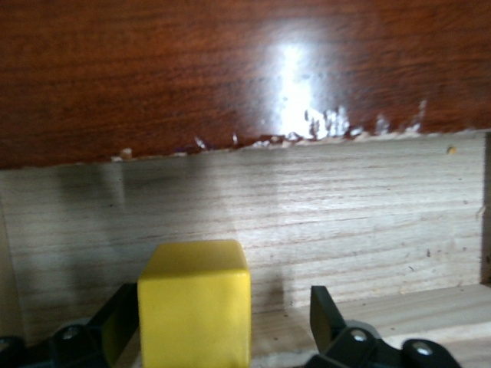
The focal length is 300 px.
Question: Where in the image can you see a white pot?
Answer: This image doesn't seem to have a white pot in it.

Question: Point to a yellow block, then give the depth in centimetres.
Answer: [195, 302], 13.0 cm

